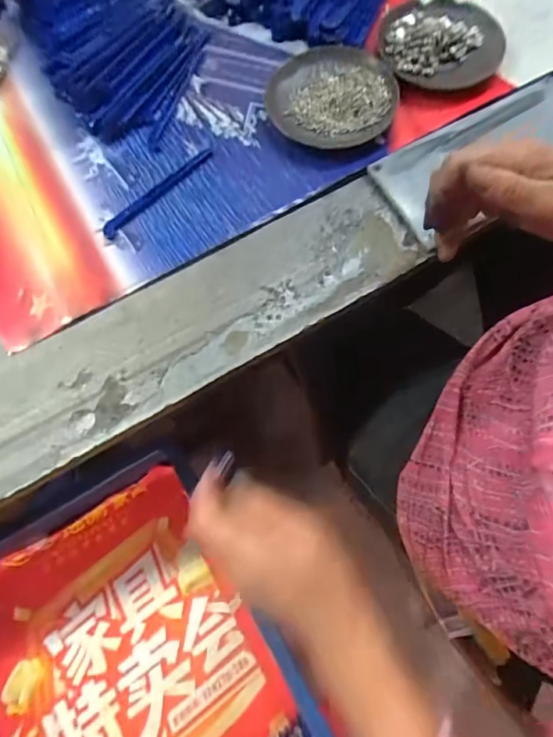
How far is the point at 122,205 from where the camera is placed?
38.1 cm

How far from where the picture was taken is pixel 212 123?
1.348 feet

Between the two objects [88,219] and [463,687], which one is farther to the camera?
[463,687]

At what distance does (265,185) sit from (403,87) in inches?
6.23

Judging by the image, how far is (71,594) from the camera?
0.447 metres

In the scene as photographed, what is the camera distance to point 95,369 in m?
0.340

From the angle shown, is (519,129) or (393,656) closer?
(393,656)

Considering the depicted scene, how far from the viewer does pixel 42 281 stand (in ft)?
1.173

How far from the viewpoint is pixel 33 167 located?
0.394 m

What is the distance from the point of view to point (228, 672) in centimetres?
42.4

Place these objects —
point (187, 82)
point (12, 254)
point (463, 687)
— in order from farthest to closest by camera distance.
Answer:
point (463, 687) > point (187, 82) > point (12, 254)

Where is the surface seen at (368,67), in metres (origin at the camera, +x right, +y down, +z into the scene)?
(0.087, -0.285, 0.416)

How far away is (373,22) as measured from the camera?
0.448 meters

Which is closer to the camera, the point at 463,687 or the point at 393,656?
the point at 393,656

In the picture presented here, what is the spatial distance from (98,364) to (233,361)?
0.105 meters

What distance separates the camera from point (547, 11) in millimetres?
452

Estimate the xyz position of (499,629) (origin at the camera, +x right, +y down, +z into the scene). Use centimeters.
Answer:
(18.8, 22.0, 37.1)

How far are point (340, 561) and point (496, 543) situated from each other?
15.4cm

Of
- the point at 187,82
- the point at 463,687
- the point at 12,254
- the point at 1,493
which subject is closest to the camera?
the point at 1,493

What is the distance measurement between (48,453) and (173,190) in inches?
9.47

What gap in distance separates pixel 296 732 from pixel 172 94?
60.6 centimetres

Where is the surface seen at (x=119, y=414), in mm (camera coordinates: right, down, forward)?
(-117, 35, 329)

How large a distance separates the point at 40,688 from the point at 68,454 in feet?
0.901
